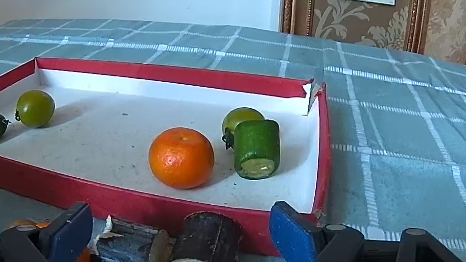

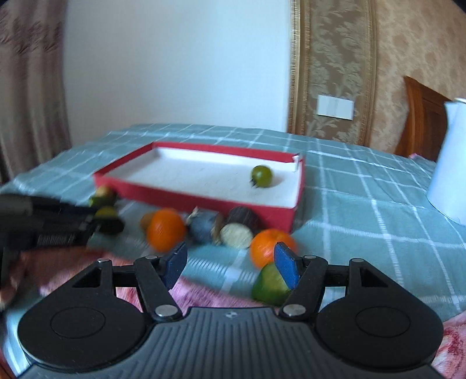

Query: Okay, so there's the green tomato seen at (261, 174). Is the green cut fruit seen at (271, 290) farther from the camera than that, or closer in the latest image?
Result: closer
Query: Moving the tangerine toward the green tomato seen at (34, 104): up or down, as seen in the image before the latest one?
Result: up
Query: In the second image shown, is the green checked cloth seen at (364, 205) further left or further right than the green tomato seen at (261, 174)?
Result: right
